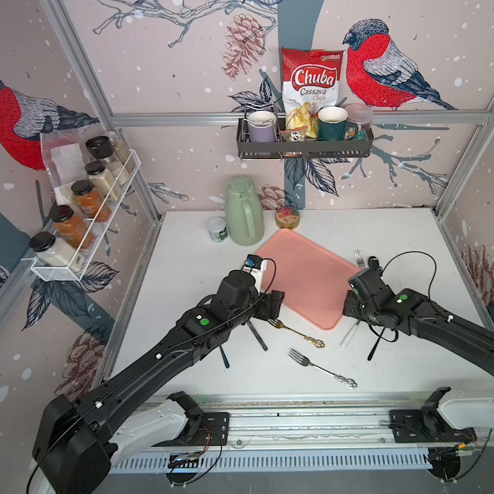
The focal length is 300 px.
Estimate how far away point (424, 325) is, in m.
0.547
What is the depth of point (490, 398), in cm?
53.2
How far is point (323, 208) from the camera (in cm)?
125.3
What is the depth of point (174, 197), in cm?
122.0
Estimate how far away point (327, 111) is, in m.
0.863
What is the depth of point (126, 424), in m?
0.518
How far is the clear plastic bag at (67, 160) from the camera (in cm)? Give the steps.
Endpoints: (63, 129), (71, 192)
Physical size ~ 14.7 cm
Apparent size = sqrt((71 - 63)**2 + (192 - 129)**2) = 64 px
Distance = focal length * physical size / apparent size = 300 * 14.7 / 64 = 68.9 cm
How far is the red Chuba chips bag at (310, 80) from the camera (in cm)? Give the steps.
Endpoints: (281, 80), (340, 80)
Physical size ~ 17.1 cm
Apparent size = 340 - 281 = 59 px
Distance = focal length * physical size / apparent size = 300 * 17.1 / 59 = 86.9 cm
